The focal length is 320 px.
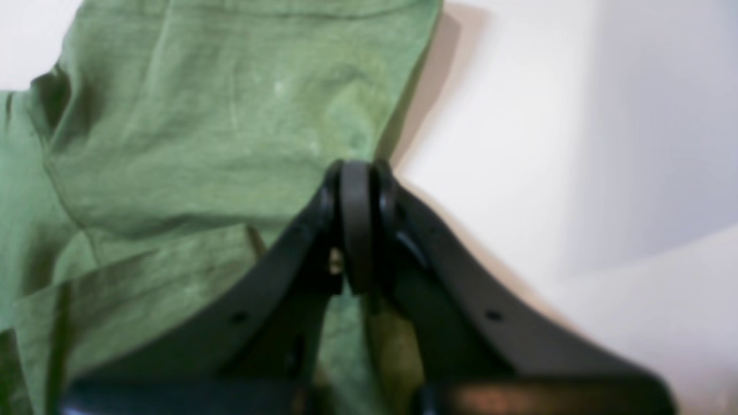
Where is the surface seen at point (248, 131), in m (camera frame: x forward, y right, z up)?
(0.127, -0.049, 0.031)

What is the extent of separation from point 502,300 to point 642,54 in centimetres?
11.5

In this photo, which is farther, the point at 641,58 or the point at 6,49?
the point at 6,49

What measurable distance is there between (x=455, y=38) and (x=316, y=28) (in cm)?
5.6

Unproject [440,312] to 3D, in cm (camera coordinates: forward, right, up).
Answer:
(6.9, 1.5, -2.3)

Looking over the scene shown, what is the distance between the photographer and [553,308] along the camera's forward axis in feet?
0.359

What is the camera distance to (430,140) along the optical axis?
0.390 ft

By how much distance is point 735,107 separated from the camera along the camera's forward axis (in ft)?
0.354

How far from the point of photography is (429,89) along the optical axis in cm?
12.0

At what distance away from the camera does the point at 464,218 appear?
0.115m

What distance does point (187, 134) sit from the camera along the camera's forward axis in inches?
5.09

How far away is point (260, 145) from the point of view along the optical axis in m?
0.126

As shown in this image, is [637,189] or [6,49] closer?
[637,189]

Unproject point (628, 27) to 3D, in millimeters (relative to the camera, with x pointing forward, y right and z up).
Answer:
(114, 95, 66)

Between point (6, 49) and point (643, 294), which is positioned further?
point (6, 49)

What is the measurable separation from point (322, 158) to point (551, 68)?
9.1 cm

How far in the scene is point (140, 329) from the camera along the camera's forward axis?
116mm

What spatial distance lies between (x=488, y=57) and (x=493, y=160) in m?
0.041

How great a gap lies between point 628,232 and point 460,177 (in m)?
0.060

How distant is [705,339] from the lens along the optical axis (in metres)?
0.104
